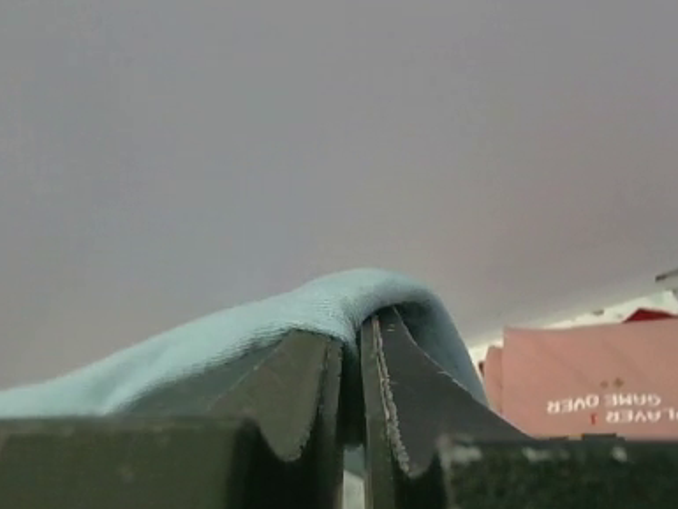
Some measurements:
Prompt: What's the depth to the folded pink t-shirt @ (610, 374)? (Unit: inches) No need to be exact.
Response: 29 inches.

Prompt: please estimate depth for point (189, 166)
(Unit: inches) No need to be exact.
Response: Roughly 31 inches from the viewpoint.

Prompt: Estimate the camera's range to point (43, 129). (Unit: inches) No need to be exact.
Response: Approximately 29 inches.

Prompt: I'm trying to figure out if point (289, 97) or point (633, 254) is closer to the camera. Which?
Response: Point (289, 97), it seems.

Prompt: Hey, which is nearer the camera, point (23, 370) or point (601, 483)?
Response: point (601, 483)

Prompt: Checking: how far is point (249, 129) from my camera right now? (Unit: inches) No need to be exact.
Response: The depth is 30 inches.

